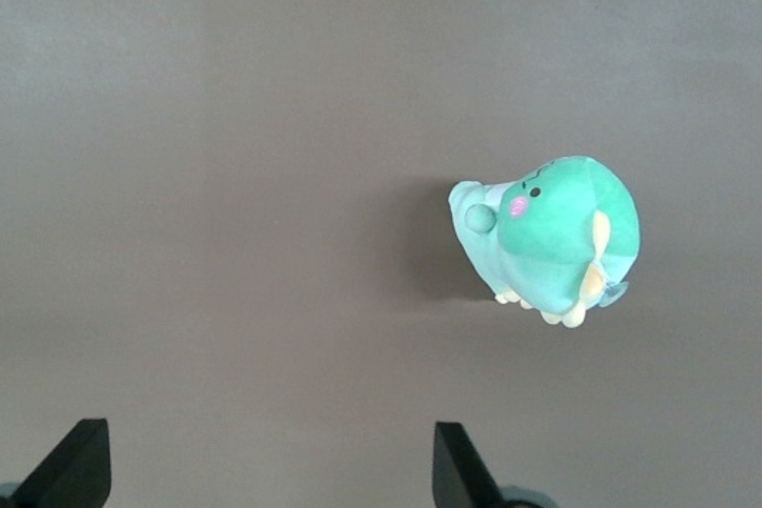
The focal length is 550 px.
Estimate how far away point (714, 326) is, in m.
0.61
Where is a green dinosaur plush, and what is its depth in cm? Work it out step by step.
Location: (548, 239)
Opposite edges: (534, 172), (571, 326)
Size in pixels = sqrt((571 - 534)**2 + (326 - 172)**2) = 158 px
True size ~ 12.3 cm
Distance = focal length * true size / size in pixels = 550 * 12.3 / 158 = 42.8 cm
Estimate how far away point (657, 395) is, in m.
0.63
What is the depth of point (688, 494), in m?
0.65
